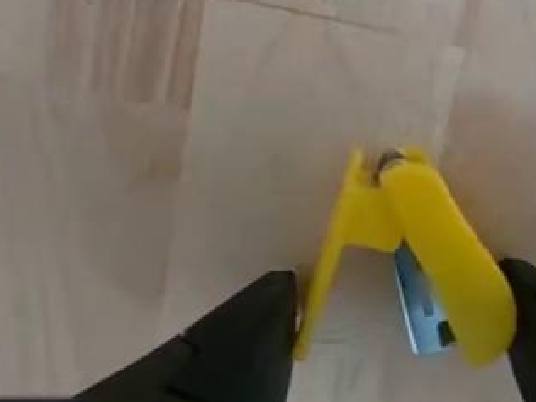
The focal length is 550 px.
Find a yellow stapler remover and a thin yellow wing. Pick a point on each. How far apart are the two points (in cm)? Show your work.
Yellow stapler remover: at (411, 256), depth ≈ 9.9 cm
Thin yellow wing: at (314, 306), depth ≈ 9.9 cm
Difference across the image ≈ 1.9 cm
Depth difference = 9.9 - 9.9 = 0.0 cm
Total distance = sqrt(difference across the image^2 + depth difference^2) = sqrt(1.9^2 + 0.0^2) = 1.9 cm
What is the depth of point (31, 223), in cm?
10.2
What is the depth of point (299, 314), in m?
0.10
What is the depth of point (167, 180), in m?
0.10
